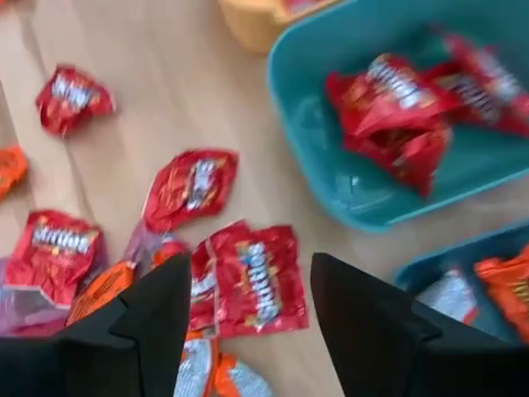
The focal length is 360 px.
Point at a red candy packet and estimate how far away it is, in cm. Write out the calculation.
Position in the image: (191, 188)
Edges: (145, 203), (236, 169)
Apparent size = √((236 - 145)² + (203 - 169)²) = 97 px
Actual size ≈ 7.9 cm
Distance from the camera = focal length · actual size / apparent size = 360 · 7.9 / 97 = 29.3 cm
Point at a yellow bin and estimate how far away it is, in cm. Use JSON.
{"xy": [257, 18], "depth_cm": 25.8}
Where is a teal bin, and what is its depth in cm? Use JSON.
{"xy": [335, 40], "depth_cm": 25.5}
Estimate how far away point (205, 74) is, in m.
0.32
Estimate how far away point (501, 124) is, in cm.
25.3
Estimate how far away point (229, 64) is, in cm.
32.0
